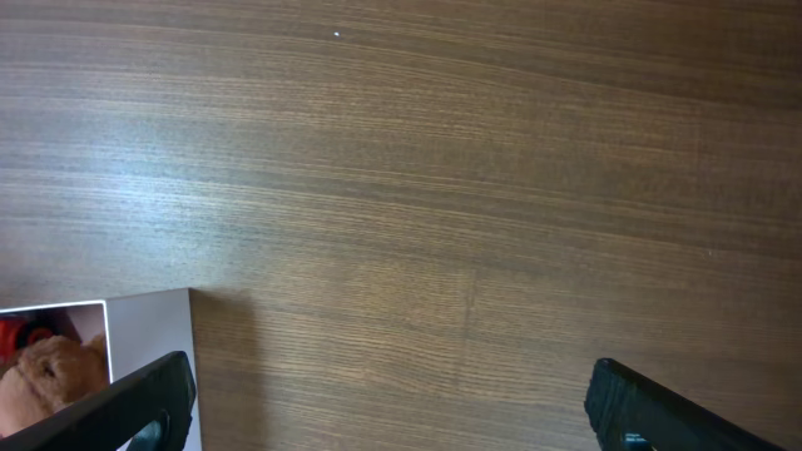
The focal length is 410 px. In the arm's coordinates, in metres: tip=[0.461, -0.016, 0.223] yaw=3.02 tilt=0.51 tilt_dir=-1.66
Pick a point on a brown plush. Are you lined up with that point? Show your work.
Brown plush: at (57, 373)
Going straight down, the gripper lands at: (403, 290)
Gap right in the picture ≈ -0.205 m
Gap up in the picture ≈ -0.044 m
Picture right, in the arm's axes = (cos(yaw), sin(yaw)) = (cos(3.02), sin(3.02)) = (-0.993, 0.121)
Picture up, in the arm's axes = (-sin(yaw), cos(yaw)) = (-0.121, -0.993)
Move = gap right × picture right + gap up × picture up = -0.205 × (-0.993, 0.121) + (-0.044) × (-0.121, -0.993) = (0.209, 0.019) m
Target = tip + move = (0.461, -0.016) + (0.209, 0.019) = (0.670, 0.003) m
Distance to move = √(0.209² + 0.019²) = 0.210 m
Lined up (within 0.02 m)? 0.210 ≥ 0.02, so no
